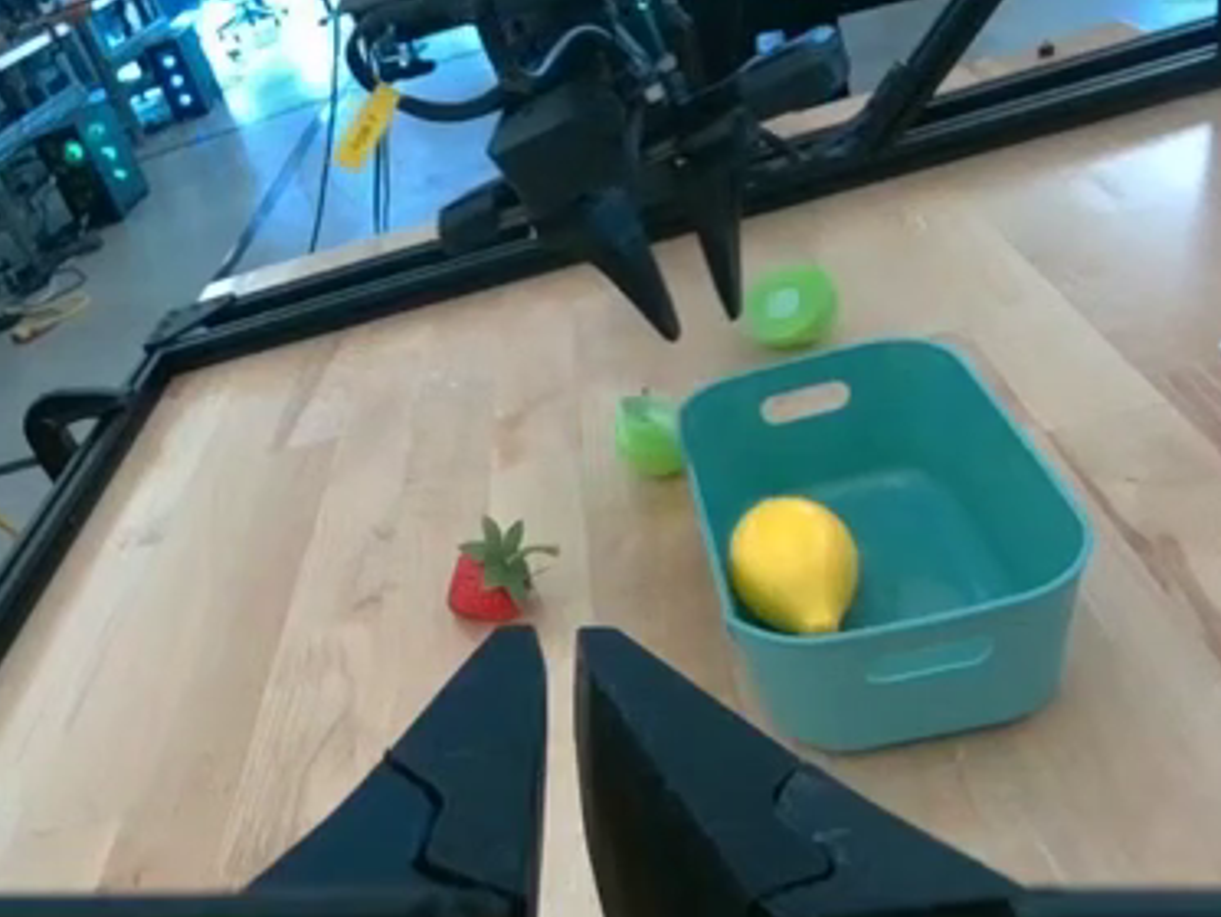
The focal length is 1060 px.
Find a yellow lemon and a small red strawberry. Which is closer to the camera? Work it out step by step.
Yellow lemon: at (790, 548), depth ~ 35.1 cm
Small red strawberry: at (492, 574), depth ~ 41.5 cm
Comparison: 35.1 < 41.5
Answer: yellow lemon
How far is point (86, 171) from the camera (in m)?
4.506
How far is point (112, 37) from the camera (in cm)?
496.4
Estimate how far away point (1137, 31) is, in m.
0.689
